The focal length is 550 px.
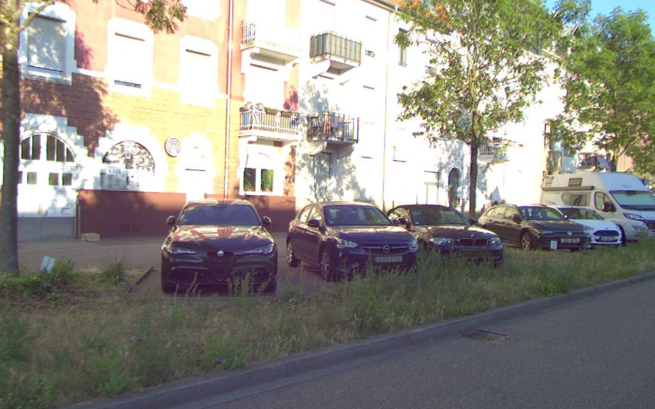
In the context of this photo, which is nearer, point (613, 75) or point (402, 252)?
point (402, 252)

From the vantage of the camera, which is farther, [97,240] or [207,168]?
[207,168]

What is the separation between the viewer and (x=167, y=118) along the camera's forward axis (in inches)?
735

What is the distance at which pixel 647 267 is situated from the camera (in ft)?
44.7

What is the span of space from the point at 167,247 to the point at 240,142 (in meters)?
13.3

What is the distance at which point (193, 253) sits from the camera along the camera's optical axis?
25.4 ft

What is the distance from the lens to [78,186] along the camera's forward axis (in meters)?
16.4

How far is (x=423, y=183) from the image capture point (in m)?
30.6

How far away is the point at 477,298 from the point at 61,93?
44.9 ft

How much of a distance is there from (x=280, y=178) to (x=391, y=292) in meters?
15.2

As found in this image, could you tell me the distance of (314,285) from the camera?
29.9 feet

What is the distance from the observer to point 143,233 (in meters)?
18.0

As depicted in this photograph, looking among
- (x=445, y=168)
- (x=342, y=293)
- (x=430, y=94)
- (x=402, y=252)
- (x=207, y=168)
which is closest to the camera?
(x=342, y=293)

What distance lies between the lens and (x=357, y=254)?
944cm

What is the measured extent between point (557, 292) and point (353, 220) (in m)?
3.59

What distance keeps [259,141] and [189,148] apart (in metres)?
3.29

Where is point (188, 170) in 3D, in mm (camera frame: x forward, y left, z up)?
(19618, 5098, 1183)

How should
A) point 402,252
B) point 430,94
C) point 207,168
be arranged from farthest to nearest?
point 207,168 > point 430,94 > point 402,252

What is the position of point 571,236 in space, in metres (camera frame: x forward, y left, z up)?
(17.00, -7.00, -0.89)

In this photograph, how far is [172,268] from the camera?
781cm

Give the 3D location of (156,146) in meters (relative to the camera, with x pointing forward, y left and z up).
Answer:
(18.39, 5.92, 1.96)

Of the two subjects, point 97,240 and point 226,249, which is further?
point 97,240

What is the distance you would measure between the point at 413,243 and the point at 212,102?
12409mm
